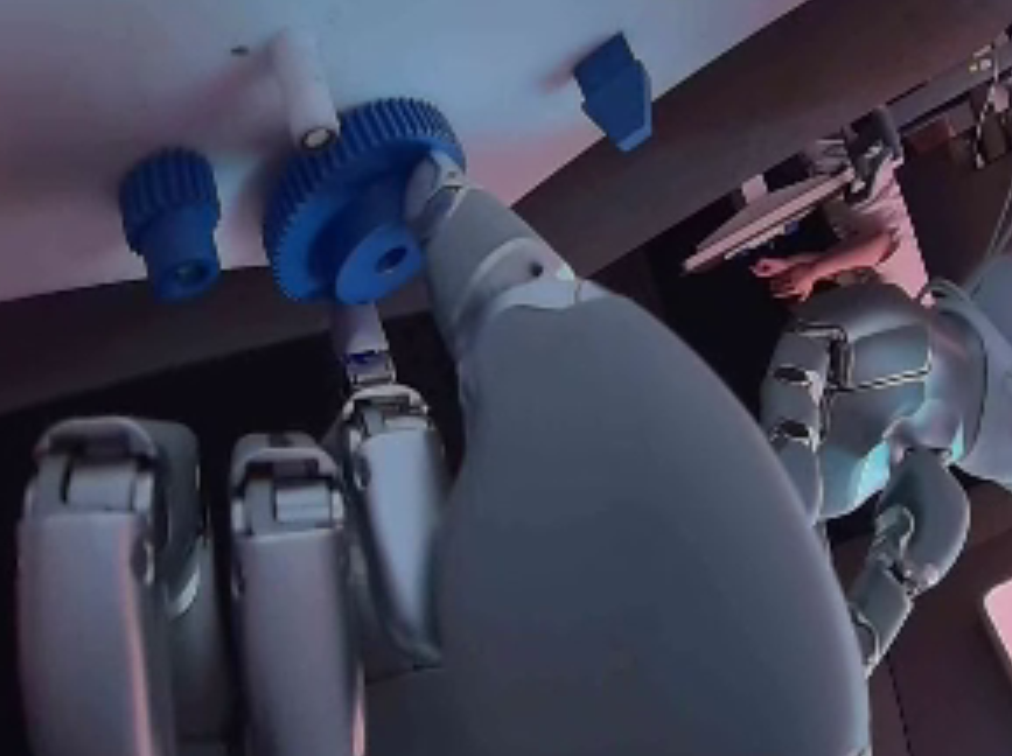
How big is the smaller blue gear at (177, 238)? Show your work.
Physical size ≈ 2.5 cm
Endpoints: (157, 155), (191, 294)
Apparent size = √((191 − 157)² + (294 − 155)²) = 143 px
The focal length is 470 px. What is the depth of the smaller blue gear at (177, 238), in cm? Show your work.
Depth = focal length × physical size / apparent size = 470 × 2.5 / 143 = 8.2 cm
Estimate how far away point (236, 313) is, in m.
0.190
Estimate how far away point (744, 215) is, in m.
1.291
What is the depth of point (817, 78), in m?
0.219
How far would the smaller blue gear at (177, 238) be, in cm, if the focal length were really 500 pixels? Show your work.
Depth = focal length × physical size / apparent size = 500 × 2.5 / 143 = 8.7 cm
